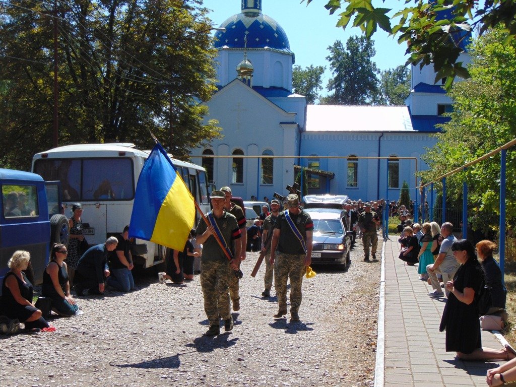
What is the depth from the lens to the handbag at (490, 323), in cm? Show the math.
Opposite edges: (480, 323), (504, 323)
Actual size parallel to the image plane ≈ 31.4 cm
Size in the image = 504 − 480 = 24 px
Focal length ≈ 640 px
Distance from the camera = focal length × actual size / size in the image = 640 × 31.4 / 24 = 837.3 cm
